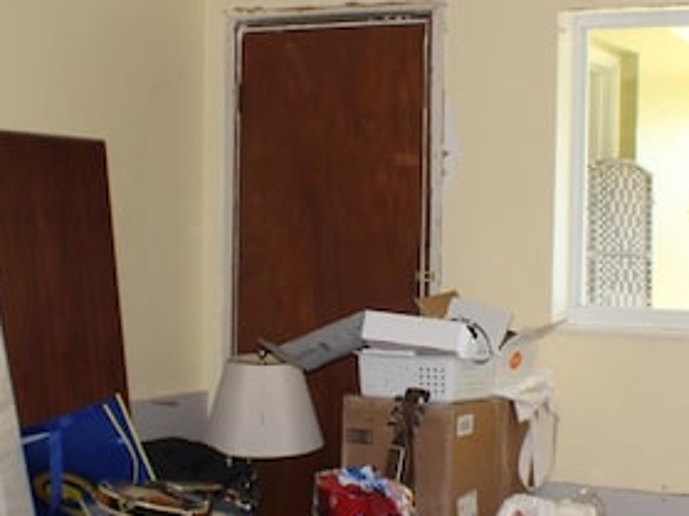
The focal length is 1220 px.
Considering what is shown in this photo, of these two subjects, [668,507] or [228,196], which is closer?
[668,507]

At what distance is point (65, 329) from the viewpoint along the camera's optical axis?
3.84m

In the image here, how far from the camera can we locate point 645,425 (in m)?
3.76

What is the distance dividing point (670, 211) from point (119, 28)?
189cm

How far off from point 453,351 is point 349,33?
1.29 m

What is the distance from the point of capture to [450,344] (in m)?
3.44

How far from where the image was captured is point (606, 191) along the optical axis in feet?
13.1

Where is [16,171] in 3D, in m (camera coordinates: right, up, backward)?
(-0.97, 0.25, -3.72)

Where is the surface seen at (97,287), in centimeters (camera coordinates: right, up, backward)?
(-79, -10, -397)

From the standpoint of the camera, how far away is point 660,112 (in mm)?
3928

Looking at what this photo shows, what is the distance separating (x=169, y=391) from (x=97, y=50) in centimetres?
118

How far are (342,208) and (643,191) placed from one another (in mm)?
1004

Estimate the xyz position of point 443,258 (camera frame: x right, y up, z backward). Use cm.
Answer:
(33, 0, -405)

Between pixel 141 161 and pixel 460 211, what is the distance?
3.58 ft

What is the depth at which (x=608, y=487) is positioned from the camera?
3797 mm

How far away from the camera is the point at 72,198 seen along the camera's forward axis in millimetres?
3908

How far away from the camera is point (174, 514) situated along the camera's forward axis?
3324 mm

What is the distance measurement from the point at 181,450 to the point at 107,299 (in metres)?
0.54

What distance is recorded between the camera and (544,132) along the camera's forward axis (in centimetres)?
391
